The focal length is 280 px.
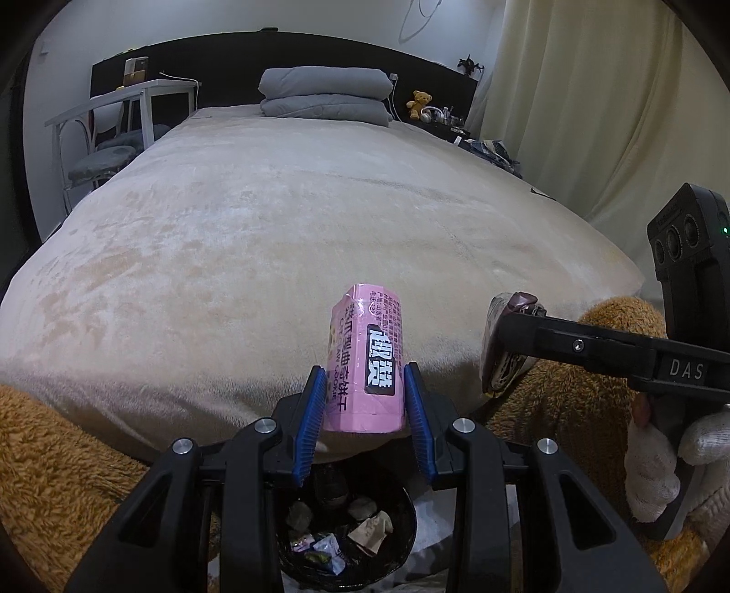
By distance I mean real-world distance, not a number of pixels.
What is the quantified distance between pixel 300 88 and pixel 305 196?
116.4cm

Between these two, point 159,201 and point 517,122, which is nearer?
point 159,201

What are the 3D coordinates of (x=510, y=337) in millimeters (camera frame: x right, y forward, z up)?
(68, 119, -16)

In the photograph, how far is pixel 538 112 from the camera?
48.85 inches

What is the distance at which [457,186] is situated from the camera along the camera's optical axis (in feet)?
1.82

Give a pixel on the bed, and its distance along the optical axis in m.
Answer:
[283,237], 0.276 m

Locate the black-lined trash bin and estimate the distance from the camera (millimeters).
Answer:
[402, 538], 355 millimeters

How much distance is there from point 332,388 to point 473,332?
0.19m

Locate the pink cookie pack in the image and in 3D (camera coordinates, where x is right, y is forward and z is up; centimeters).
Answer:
[367,365], at (0.1, 10.8, -2.4)

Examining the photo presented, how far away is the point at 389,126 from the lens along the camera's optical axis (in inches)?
53.58

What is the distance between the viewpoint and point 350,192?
1.300 feet

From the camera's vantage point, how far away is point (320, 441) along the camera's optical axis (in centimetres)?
22.3

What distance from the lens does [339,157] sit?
54.1cm

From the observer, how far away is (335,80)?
3.485 ft

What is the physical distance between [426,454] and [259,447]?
0.153 ft

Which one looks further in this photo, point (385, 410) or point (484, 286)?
point (484, 286)

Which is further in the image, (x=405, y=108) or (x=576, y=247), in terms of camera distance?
(x=405, y=108)

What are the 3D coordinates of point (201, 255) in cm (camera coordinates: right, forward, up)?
(-15.3, 22.8, 4.5)

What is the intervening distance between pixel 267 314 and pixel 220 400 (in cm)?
7.4

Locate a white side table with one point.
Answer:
[137, 91]

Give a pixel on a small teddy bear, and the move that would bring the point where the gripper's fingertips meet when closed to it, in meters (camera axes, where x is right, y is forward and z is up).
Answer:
(420, 103), offset (0.421, 1.611, 1.584)

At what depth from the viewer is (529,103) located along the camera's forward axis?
4.295 feet
